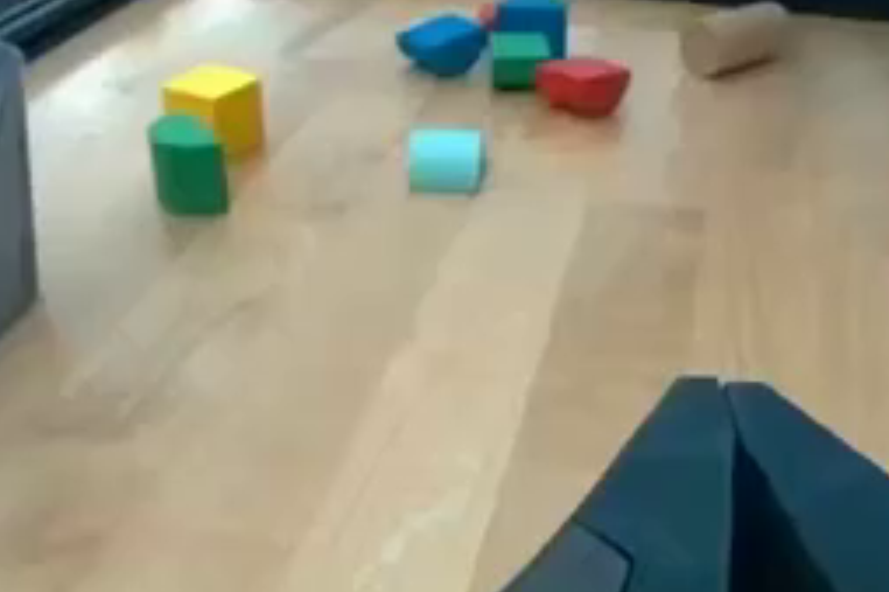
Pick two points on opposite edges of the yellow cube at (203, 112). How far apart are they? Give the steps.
True size ≈ 3.7 cm
Edges: (166, 112), (260, 112)
Size in pixels = 260 - 166 = 94 px
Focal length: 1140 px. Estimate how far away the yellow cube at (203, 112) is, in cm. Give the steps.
Depth = focal length × true size / size in pixels = 1140 × 3.7 / 94 = 44.9 cm
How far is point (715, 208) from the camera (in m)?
0.450
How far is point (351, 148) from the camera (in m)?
0.479
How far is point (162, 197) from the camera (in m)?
0.431
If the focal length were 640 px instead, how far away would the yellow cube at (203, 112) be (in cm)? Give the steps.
Depth = focal length × true size / size in pixels = 640 × 3.7 / 94 = 25.2 cm
